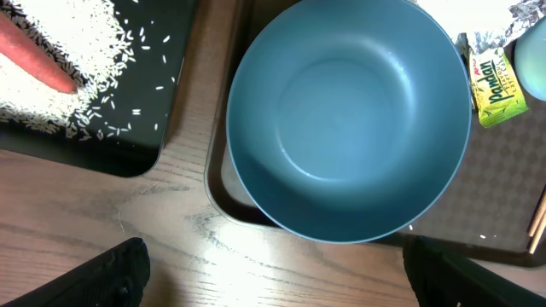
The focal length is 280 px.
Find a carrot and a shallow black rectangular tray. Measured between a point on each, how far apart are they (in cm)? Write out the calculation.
Carrot: at (20, 49), depth: about 20.7 cm
Shallow black rectangular tray: at (486, 205), depth: about 30.2 cm
Offset across the image: about 44.7 cm
Depth offset = 30.2 - 20.7 = 9.5 cm
Straight-line distance = sqrt(offset across the image^2 + depth offset^2) = sqrt(44.7^2 + 9.5^2) = 45.7 cm
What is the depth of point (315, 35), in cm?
23.5
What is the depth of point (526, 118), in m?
0.288
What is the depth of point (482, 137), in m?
0.287
